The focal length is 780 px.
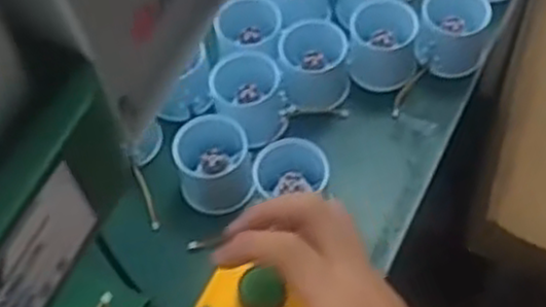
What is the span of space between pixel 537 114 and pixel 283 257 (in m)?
0.229

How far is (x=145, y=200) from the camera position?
0.577 metres

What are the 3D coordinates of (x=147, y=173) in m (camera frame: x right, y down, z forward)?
(-0.094, 0.015, 0.595)

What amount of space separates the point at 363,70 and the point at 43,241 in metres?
0.461

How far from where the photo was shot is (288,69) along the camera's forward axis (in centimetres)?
60.7

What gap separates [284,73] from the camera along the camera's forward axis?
1.998 feet

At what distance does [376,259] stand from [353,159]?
86 mm

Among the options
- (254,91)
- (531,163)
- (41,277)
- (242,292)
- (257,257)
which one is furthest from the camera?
(254,91)

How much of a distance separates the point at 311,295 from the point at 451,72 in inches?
11.75

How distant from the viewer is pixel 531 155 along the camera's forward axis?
53.4cm

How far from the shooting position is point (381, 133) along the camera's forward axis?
1.994ft

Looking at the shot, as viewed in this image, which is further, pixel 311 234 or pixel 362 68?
pixel 362 68

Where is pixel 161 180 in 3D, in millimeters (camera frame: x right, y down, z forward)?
(-83, 20, 592)

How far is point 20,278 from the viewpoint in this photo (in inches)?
7.57

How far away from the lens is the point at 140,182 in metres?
0.584

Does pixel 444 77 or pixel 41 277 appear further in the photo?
pixel 444 77

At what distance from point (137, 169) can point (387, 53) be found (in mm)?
217

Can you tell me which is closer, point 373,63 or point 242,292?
point 242,292

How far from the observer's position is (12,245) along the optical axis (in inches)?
7.33

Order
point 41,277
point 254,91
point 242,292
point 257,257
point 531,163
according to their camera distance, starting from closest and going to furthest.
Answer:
point 41,277, point 257,257, point 242,292, point 531,163, point 254,91

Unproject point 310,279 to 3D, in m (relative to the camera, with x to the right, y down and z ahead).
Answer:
(0.018, 0.062, 0.386)

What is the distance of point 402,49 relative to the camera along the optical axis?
62.9 cm

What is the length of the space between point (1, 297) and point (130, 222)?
39.1 cm
